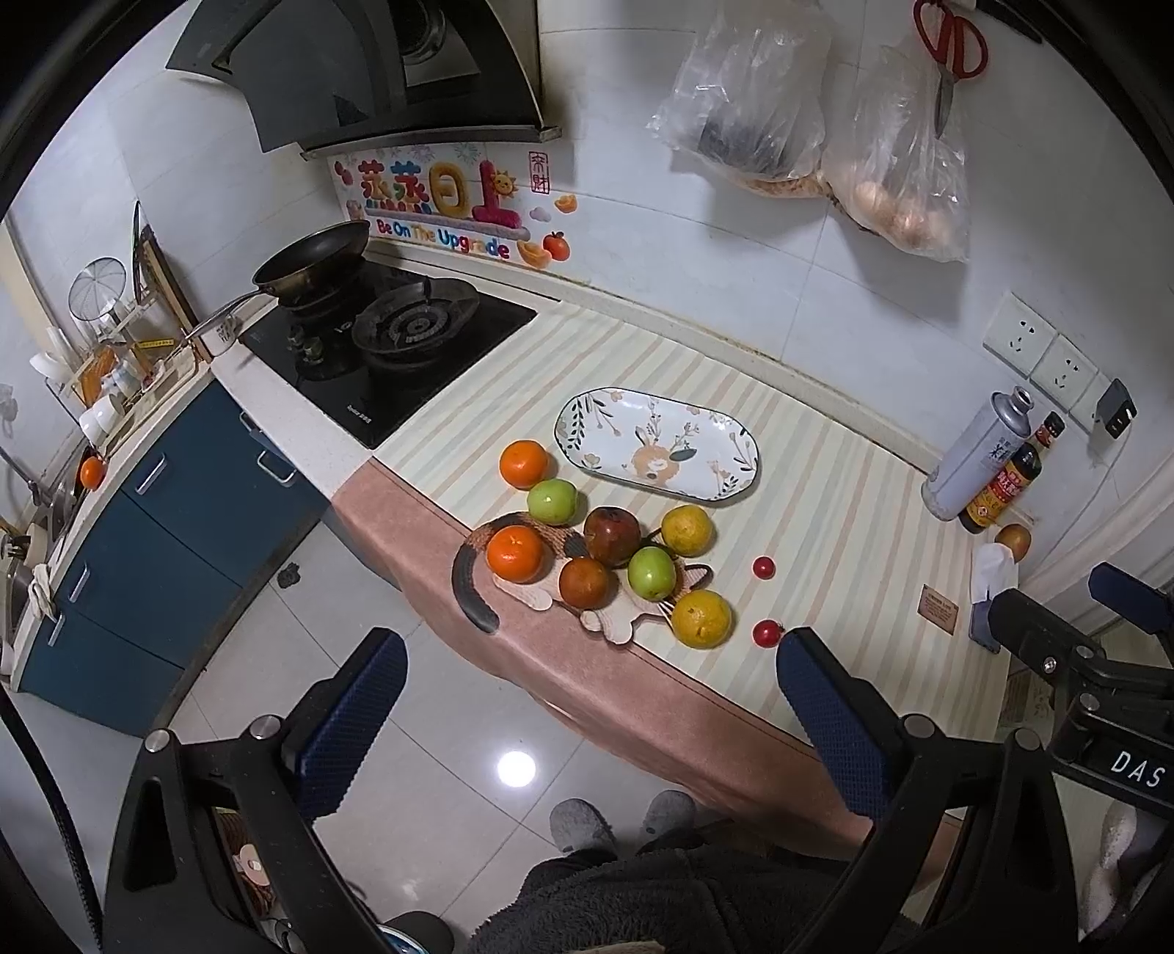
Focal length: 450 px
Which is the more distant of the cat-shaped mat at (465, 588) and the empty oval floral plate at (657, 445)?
the empty oval floral plate
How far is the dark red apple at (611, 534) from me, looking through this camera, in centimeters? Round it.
49cm
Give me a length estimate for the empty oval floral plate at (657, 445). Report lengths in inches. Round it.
11in
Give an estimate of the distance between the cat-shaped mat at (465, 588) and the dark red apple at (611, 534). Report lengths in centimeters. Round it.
19cm
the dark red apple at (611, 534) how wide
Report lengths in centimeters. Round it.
7cm
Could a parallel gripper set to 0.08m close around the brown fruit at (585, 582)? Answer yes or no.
yes
